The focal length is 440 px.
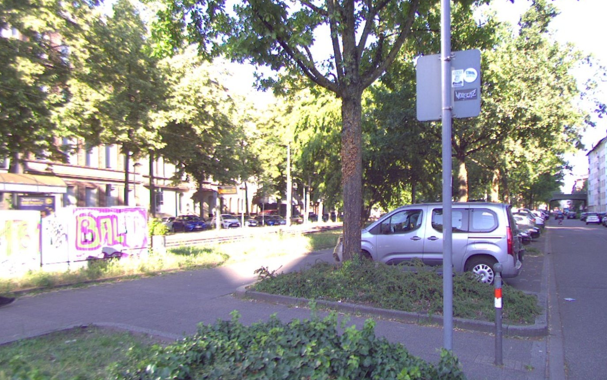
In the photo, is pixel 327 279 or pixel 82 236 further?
pixel 82 236

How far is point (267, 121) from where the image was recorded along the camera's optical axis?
4817 centimetres

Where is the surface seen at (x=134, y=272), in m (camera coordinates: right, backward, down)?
(-3.69, -9.93, 1.76)

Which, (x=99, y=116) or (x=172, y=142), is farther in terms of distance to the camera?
(x=172, y=142)

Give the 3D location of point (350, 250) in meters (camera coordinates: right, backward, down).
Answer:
(0.88, -8.08, 1.09)

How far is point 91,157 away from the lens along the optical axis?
40624 millimetres

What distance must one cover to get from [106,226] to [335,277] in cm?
558

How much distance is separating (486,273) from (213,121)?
2185 cm

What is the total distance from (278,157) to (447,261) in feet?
123

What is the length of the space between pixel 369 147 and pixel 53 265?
1355 centimetres

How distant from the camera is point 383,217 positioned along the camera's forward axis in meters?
9.95

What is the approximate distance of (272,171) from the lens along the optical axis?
151 feet

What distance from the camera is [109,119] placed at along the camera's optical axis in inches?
863

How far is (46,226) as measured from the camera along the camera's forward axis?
9082mm

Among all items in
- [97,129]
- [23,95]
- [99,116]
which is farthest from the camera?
[97,129]

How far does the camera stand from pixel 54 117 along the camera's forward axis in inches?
731

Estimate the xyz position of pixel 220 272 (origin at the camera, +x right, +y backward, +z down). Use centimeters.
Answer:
(-192, -1039, 188)

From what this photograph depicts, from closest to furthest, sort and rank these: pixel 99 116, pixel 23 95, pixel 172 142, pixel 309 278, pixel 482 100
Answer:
pixel 482 100
pixel 309 278
pixel 23 95
pixel 99 116
pixel 172 142

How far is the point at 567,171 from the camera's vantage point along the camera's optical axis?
5700cm

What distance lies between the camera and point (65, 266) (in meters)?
9.31

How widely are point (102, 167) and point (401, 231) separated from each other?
1482 inches

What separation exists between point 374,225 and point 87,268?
6.20 metres
